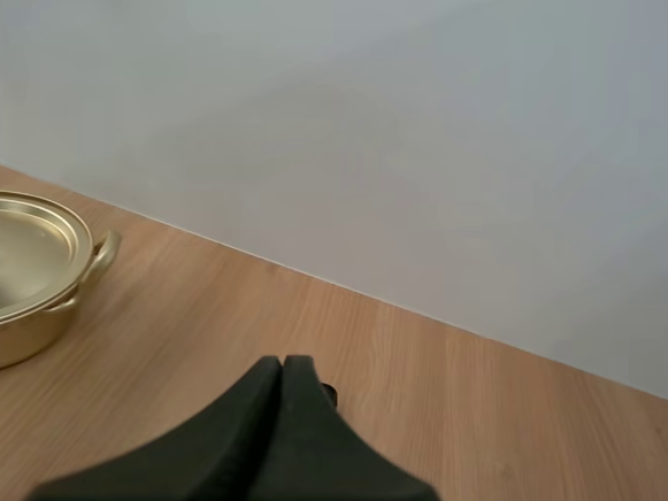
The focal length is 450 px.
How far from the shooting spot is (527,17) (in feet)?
1.131

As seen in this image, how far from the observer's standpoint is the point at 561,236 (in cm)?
43.5

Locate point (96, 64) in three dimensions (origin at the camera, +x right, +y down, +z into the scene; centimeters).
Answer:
(-23.8, -18.6, 44.4)

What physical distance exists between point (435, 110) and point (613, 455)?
1.233 ft

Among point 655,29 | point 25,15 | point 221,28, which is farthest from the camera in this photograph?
point 25,15

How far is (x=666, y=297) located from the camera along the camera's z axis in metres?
0.446

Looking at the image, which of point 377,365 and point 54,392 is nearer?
point 54,392

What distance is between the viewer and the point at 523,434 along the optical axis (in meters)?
0.423

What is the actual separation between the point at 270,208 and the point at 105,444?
27.0 centimetres

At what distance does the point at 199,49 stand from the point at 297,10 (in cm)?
10.2

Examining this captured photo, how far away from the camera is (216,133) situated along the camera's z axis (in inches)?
17.94

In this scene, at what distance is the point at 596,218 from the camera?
0.419 m

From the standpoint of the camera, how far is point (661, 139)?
0.371 m

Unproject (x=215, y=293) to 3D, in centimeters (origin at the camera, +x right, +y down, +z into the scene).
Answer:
(-12.4, 4.5, 46.8)

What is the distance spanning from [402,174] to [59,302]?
0.313 meters

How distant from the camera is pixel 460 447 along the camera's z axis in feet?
1.295

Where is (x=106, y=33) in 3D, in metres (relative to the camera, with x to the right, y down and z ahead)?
(-0.218, -0.208, 0.424)

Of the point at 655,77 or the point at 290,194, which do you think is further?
the point at 290,194

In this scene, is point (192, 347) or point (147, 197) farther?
point (147, 197)

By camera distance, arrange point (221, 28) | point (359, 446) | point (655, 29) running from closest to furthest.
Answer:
point (359, 446)
point (655, 29)
point (221, 28)

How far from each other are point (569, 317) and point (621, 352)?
0.077 metres

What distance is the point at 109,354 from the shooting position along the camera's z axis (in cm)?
37.9

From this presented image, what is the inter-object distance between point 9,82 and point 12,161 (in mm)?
102
